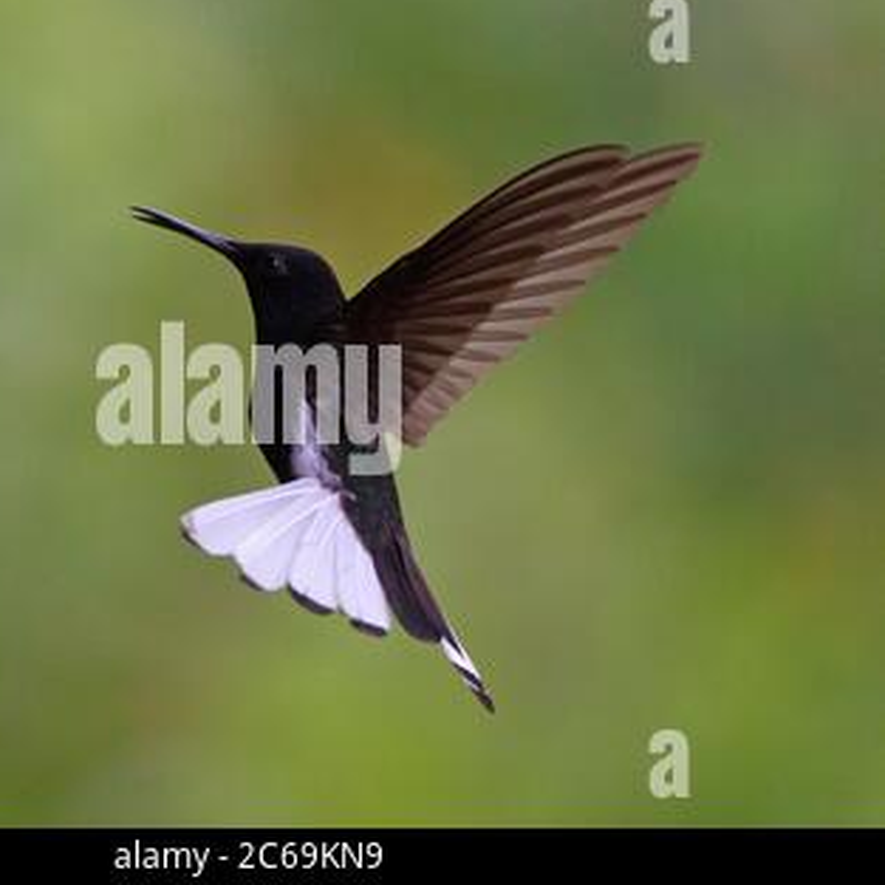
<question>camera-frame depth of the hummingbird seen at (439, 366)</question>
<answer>25.0 in</answer>
